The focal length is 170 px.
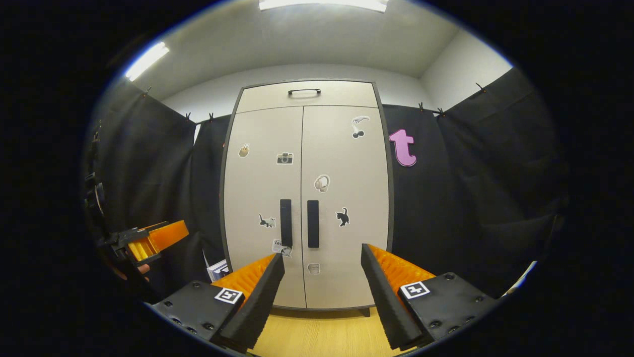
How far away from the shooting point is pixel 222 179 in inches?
18.00

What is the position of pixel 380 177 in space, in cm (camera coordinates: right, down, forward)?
(18.5, -0.5, 44.1)

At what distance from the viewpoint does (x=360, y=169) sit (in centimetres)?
44.8

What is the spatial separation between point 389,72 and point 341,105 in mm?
2112

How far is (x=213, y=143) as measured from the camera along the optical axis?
1.009 metres

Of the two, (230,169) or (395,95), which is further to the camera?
(395,95)

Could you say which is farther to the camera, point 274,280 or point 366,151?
point 366,151

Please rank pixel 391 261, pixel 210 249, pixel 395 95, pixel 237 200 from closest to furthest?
1. pixel 391 261
2. pixel 237 200
3. pixel 210 249
4. pixel 395 95

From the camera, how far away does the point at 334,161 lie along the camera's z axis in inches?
17.94

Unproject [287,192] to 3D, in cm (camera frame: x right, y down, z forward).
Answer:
(-8.3, 4.5, 44.5)

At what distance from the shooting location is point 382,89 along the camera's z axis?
1.606 metres

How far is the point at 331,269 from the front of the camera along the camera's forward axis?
40.6 cm

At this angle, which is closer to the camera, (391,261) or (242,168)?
(391,261)

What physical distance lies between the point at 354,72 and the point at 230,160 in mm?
2090

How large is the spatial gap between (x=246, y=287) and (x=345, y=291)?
18.72 inches

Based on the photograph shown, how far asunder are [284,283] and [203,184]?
95.4cm

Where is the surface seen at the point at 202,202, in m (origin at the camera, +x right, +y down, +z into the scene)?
(-0.819, 0.185, 0.926)

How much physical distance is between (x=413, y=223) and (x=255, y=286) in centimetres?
104.1

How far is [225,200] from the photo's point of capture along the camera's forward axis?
44.8cm

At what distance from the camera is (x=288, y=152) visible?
0.467 meters

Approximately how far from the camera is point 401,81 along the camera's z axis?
1.651m

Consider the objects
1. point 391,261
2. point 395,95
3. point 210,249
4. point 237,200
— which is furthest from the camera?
point 395,95

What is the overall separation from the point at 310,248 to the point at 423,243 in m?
0.877
